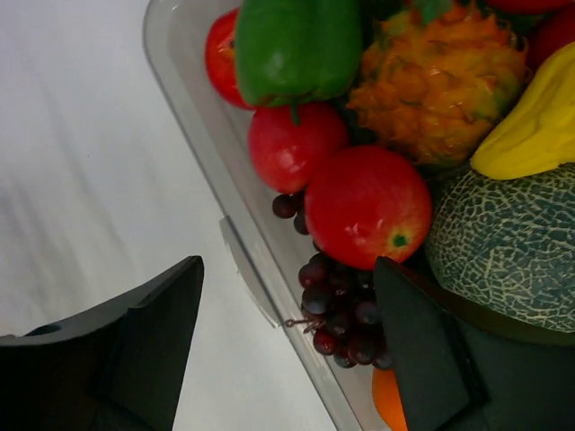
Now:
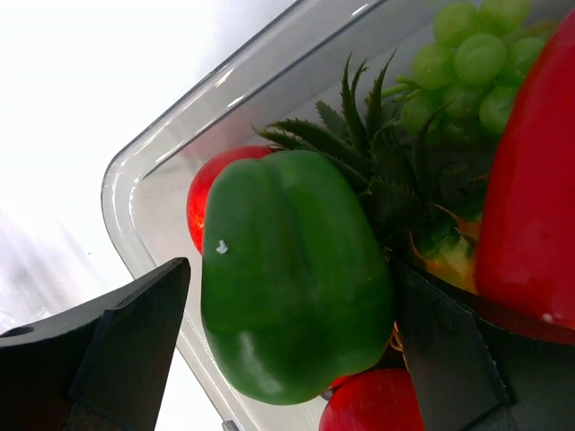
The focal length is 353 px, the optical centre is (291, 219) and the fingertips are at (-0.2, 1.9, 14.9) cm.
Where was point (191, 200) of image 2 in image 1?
[210, 40]
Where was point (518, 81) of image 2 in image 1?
out of view
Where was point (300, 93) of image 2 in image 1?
out of view
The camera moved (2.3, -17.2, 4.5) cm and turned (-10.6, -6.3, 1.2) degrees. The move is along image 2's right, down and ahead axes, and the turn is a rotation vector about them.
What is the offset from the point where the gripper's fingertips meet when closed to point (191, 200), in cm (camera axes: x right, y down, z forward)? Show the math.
Match in image 1: (210, 40)
Lens distortion: small
Without the rotation = (210, 40) rotated by (10.6, 6.3, -1.2) degrees = (238, -45)
Shift in y = -45 − 200 = -245 px
Pixels from centre = -45 − 219 = -264 px
Depth = (focal length × move down − pixels from centre × move ahead) ÷ shift = (353 × (-17.2) − (-264) × 4.5) ÷ (-245) = (-6071.6 − (-1188)) ÷ (-245) = -4883.6 ÷ (-245) = 19.9 cm
Right of the camera = (x − centre x) × depth ÷ focal length = (191 − 291) × 19.9 ÷ 353 = -5.6 cm
Down from the camera = (y − centre y) × depth ÷ focal length = (200 − 219) × 19.9 ÷ 353 = -1.1 cm
Offset = (right, down, depth) − fingertips = (-5.6, -1.1, 19.9) − (-0.2, 1.9, 14.9) = (-5.4, -3.0, 5.0) cm
Between the fingers? no
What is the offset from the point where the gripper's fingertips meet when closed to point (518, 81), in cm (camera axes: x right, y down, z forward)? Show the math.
Match in image 1: out of view, so can't triangulate
Depth by eye ≈ 13.5 cm
Right of the camera ≈ 8.8 cm
Down from the camera ≈ -5.4 cm
Offset = (right, down, depth) − fingertips = (8.8, -5.4, 13.5) − (-0.2, 1.9, 14.9) = (9.0, -7.3, -1.4) cm
Between the fingers? no
